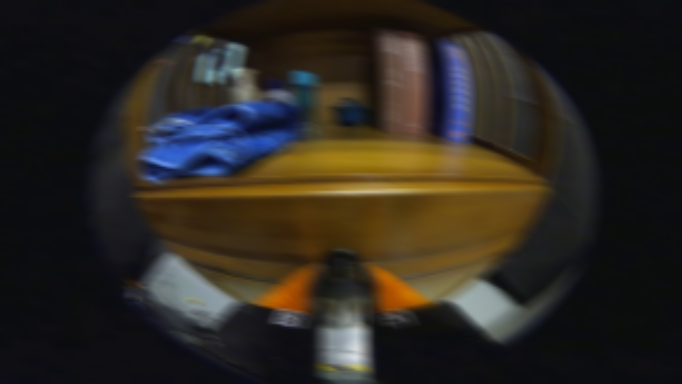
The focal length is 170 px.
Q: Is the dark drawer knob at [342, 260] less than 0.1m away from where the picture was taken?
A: No.
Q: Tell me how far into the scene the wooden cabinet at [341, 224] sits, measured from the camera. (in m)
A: 0.12m.
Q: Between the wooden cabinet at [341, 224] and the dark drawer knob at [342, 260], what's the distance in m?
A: 0.04m.
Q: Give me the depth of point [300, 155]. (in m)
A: 0.16m.
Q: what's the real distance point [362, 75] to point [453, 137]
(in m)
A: 0.30m.
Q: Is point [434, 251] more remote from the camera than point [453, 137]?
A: No.
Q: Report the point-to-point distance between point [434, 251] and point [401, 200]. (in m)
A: 0.08m.
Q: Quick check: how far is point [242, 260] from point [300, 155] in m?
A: 0.13m.
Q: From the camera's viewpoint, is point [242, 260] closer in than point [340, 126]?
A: Yes.
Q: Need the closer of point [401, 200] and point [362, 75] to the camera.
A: Point [401, 200].
